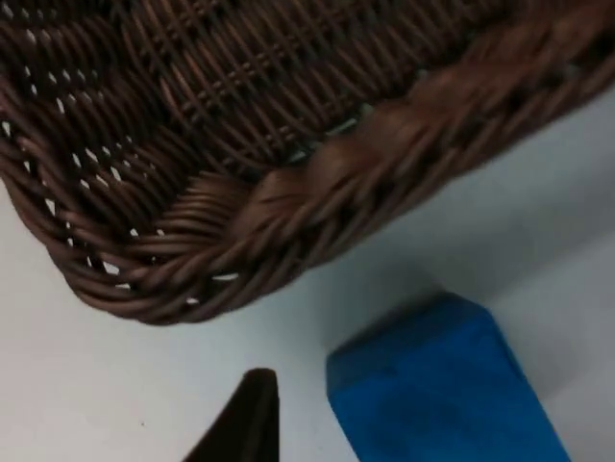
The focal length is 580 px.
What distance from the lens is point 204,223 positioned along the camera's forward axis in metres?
0.161

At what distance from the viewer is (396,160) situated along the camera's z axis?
14.5 cm

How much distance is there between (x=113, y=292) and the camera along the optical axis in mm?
148

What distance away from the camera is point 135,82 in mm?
192

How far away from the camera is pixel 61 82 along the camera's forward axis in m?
0.166

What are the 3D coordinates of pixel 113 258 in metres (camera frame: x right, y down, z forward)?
(-0.048, 0.003, 0.147)

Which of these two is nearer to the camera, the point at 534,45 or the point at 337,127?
the point at 534,45

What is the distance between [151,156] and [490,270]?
0.121m

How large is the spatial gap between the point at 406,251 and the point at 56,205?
115 millimetres

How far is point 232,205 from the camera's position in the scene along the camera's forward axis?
17.4cm

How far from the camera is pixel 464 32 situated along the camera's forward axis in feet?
0.630

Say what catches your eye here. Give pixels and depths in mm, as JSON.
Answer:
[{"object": "blue cube", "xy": [442, 391], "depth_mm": 157}]

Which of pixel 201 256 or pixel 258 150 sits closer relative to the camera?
pixel 201 256

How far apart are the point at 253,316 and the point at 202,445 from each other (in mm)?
125

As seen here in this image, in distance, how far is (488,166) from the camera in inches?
8.13

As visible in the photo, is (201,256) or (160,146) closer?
(201,256)

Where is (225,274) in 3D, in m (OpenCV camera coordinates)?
(-0.020, 0.007, 0.148)

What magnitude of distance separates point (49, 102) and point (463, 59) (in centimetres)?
12.6
